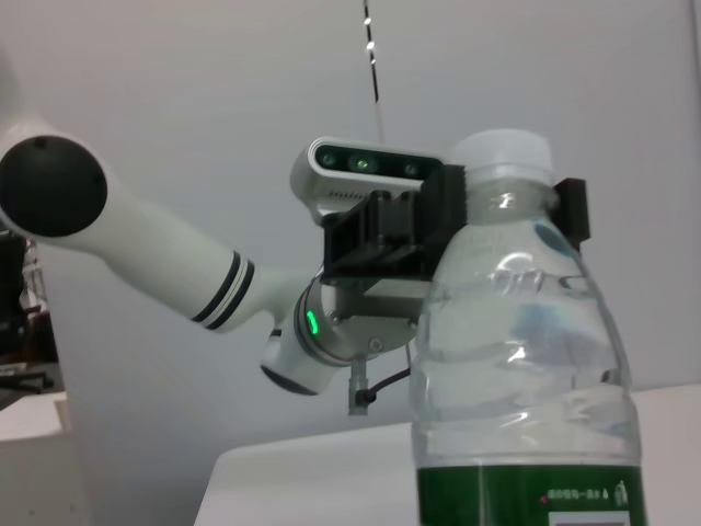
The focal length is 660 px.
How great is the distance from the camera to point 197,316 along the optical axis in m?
0.436

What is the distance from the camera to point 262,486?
0.664 metres

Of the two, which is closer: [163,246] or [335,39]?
[163,246]

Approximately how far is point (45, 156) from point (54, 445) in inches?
47.15

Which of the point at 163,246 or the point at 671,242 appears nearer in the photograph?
the point at 163,246

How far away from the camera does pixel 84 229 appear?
0.390 meters

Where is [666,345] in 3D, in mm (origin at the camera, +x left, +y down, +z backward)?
(-373, 98, -809)

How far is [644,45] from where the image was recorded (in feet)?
2.518

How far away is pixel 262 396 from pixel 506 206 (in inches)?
23.12

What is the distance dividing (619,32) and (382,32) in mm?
270

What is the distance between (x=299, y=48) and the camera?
2.482 feet

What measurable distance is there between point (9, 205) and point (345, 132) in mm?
457

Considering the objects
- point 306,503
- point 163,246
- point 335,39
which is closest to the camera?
point 163,246

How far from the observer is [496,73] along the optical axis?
2.522 feet

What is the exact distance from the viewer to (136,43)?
744mm

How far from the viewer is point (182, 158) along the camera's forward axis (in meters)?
0.759

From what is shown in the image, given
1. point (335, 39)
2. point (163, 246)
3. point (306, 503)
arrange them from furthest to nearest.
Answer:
point (335, 39) → point (306, 503) → point (163, 246)

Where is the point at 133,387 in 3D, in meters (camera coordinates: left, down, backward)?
(0.261, 0.142, -0.775)

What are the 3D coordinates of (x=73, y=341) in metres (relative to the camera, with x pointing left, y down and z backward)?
(0.324, 0.088, -0.764)

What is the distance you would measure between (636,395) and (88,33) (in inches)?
29.57

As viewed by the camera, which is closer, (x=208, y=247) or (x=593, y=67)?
(x=208, y=247)

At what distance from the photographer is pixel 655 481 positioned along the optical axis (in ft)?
1.916

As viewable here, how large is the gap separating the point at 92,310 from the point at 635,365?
645mm
